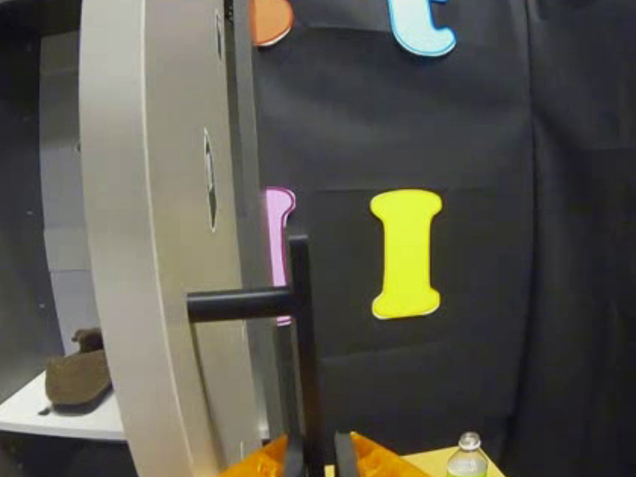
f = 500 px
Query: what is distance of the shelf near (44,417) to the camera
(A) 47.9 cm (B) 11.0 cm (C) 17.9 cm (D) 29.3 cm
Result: (A)
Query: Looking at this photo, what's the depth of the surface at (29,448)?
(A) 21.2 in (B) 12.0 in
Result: (A)
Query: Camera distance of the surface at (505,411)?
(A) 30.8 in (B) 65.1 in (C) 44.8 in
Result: (C)
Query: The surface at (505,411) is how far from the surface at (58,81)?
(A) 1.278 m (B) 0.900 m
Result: (A)
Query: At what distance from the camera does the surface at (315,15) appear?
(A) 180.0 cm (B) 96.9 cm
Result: (B)
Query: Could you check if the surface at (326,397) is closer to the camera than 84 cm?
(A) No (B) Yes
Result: (A)
